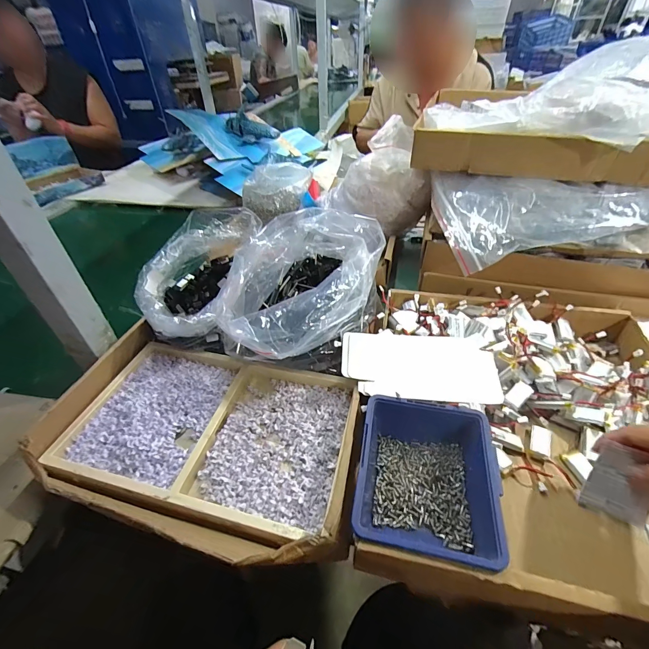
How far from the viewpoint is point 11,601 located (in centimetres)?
39.1

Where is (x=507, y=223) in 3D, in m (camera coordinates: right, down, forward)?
(0.261, -0.145, 0.476)

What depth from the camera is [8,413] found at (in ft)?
1.566

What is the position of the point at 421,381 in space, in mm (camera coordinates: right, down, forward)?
(116, 69, 396)

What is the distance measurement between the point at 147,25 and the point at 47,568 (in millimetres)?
2723

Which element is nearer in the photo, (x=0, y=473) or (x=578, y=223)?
(x=0, y=473)

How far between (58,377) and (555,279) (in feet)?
2.621

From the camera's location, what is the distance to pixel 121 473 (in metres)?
0.347

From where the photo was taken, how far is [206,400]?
1.388 ft

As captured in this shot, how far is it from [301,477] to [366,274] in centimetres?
24.9

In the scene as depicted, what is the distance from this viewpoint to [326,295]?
1.294 ft

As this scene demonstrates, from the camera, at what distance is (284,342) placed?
15.26 inches

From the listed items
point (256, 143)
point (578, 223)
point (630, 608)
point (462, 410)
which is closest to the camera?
point (630, 608)

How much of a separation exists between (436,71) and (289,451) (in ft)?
4.550

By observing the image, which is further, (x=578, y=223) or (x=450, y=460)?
(x=578, y=223)

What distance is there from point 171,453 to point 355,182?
56.8 centimetres

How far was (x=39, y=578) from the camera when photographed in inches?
16.25

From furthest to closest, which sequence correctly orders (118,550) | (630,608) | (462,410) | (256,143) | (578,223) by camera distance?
(256,143) > (118,550) > (578,223) > (462,410) > (630,608)

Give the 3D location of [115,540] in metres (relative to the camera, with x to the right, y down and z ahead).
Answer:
(-0.322, 0.331, 0.492)

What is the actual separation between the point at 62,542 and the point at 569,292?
0.820 meters

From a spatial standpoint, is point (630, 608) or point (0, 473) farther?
point (0, 473)

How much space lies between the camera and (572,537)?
314 millimetres

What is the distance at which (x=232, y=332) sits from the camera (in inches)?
15.03
